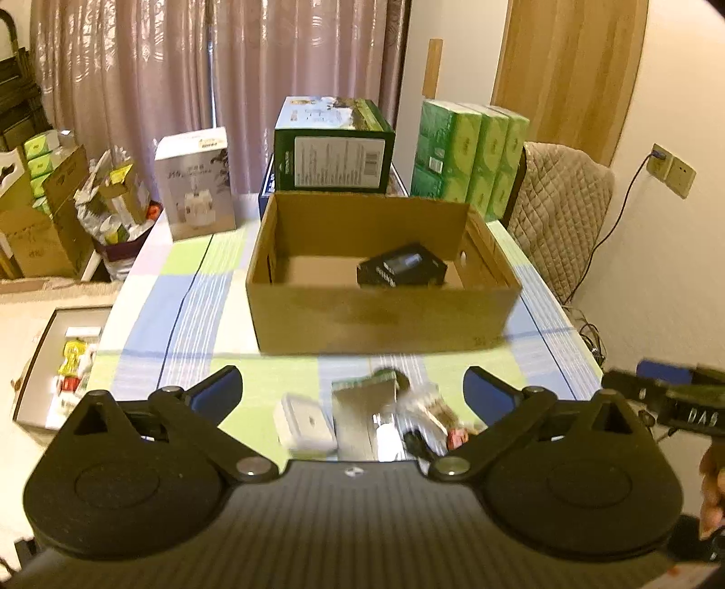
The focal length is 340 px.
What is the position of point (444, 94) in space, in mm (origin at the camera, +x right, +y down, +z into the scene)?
(280, -598, 903)

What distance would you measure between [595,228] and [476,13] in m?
0.741

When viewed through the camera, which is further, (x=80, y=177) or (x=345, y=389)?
(x=80, y=177)

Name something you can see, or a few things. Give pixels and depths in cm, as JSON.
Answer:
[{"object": "dusty-pink curtain", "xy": [204, 73], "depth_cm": 114.3}, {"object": "plain brown cardboard box", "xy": [385, 312], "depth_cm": 39.6}, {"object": "white box", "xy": [195, 183], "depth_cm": 54.3}, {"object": "small white case", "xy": [306, 423], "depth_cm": 33.2}, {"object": "tablecloth", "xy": [190, 295], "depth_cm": 50.9}, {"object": "black carton", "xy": [401, 270], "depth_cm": 52.7}]

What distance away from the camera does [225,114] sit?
4.300 ft

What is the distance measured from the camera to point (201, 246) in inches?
23.73

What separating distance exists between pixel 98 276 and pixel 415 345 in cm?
122.1

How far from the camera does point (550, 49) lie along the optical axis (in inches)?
22.37

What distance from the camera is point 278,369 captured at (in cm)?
43.0

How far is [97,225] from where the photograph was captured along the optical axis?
0.906m

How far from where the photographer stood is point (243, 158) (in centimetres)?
150.4

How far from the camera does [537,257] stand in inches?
36.22

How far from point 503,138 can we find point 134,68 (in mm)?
1553

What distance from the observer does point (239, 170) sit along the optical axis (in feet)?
5.045

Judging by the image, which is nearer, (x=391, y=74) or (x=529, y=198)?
(x=529, y=198)

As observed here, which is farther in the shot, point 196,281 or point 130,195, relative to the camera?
point 130,195

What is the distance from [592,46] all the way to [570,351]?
79.4cm

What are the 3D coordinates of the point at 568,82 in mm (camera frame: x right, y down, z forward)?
(556, -533, 626)
